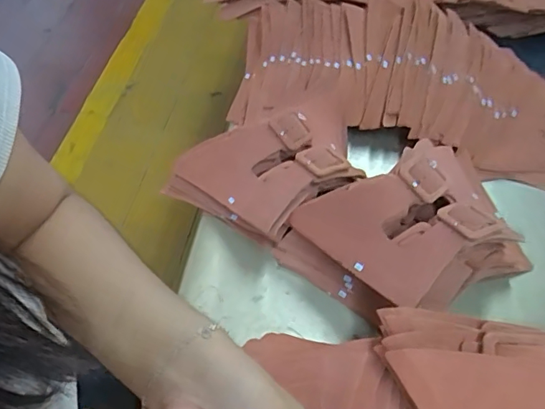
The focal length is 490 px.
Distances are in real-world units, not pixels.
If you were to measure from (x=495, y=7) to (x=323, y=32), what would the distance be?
9.78 inches

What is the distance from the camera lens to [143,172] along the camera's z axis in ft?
5.328

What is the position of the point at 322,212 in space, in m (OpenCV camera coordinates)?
(0.050, 0.008, 0.497)

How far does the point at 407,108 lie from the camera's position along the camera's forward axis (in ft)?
2.029

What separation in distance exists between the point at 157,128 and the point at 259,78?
98.0 cm

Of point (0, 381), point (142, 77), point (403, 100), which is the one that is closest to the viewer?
point (0, 381)

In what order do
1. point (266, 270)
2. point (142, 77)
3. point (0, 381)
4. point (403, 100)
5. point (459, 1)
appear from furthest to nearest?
point (142, 77), point (459, 1), point (403, 100), point (266, 270), point (0, 381)

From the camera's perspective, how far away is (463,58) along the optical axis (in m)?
0.669

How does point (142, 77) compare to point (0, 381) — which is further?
point (142, 77)

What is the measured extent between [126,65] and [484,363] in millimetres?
1786

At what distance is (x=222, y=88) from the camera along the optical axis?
1.677m

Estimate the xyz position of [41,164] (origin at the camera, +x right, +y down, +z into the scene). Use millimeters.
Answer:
(-163, -28, 334)

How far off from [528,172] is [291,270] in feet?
1.074

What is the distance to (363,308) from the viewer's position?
20.21 inches

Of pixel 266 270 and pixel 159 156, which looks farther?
pixel 159 156

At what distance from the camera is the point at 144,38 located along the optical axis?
189.6 centimetres

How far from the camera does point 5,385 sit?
21.7 centimetres

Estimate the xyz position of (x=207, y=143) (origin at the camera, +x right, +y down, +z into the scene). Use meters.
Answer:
(-0.078, -0.073, 0.576)

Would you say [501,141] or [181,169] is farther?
[501,141]

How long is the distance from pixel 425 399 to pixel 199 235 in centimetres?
29.7

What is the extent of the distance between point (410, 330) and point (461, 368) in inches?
1.89

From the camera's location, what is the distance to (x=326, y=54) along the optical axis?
668mm

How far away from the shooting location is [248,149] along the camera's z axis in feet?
1.842
